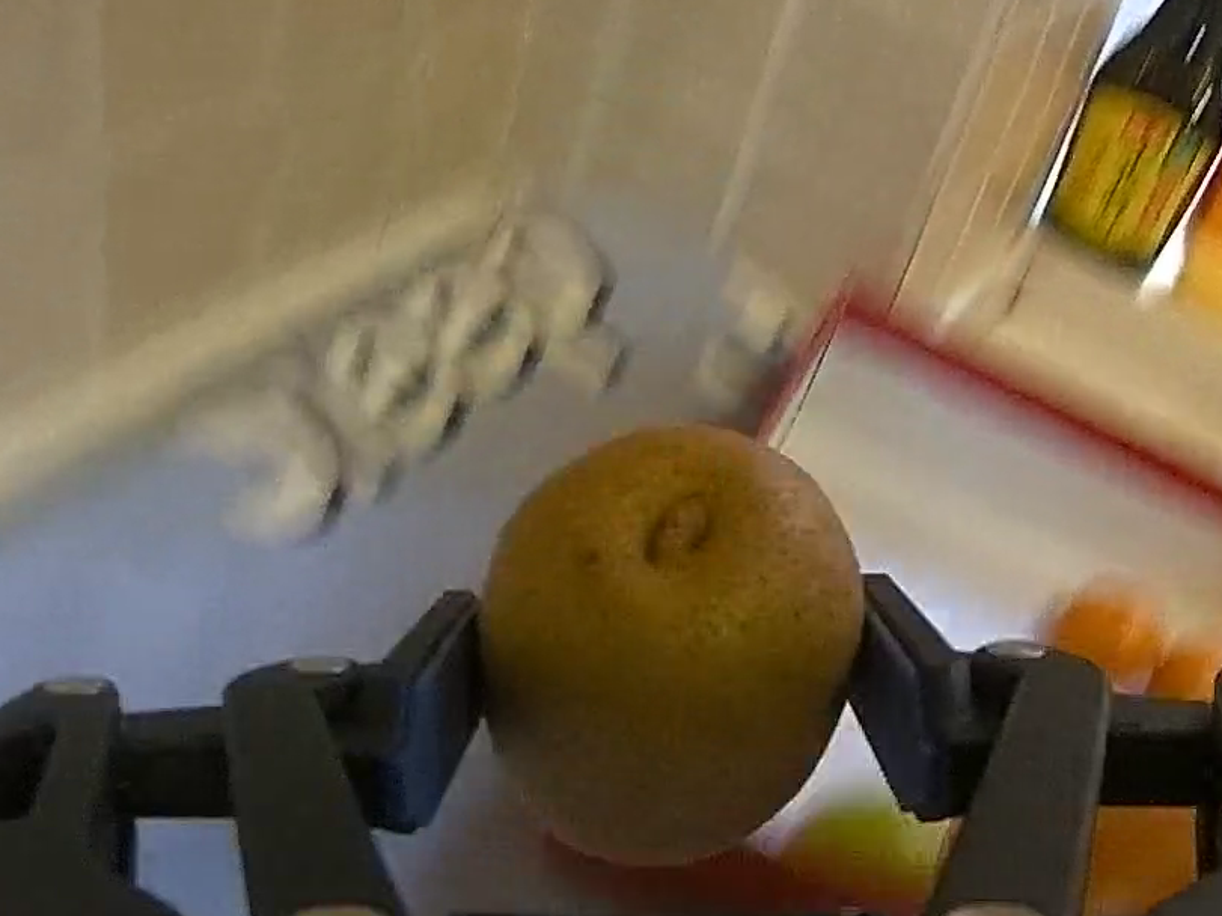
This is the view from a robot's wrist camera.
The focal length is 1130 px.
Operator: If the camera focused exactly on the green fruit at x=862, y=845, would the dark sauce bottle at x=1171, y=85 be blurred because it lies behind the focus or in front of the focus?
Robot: behind the focus
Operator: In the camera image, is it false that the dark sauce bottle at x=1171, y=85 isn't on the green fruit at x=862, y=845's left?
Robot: no
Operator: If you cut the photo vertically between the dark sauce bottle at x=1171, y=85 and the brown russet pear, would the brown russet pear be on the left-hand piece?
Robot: yes
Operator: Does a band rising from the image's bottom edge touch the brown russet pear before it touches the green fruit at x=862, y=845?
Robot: no
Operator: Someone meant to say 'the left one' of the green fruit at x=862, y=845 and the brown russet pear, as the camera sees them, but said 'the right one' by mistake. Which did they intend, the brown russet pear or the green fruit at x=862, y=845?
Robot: the brown russet pear
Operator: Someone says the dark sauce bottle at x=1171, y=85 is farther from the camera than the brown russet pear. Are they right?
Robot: yes
